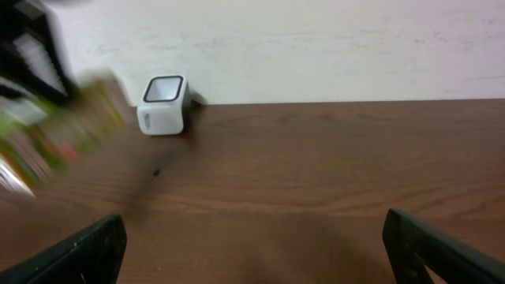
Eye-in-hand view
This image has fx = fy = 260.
Is the green packet at pixel (50, 134) located at the right of the gripper, in this picture? (yes/no)
no

By how much should the gripper move forward to bring its tips level with the green packet at pixel (50, 134)? I need it in inches. Spell it out.
five inches

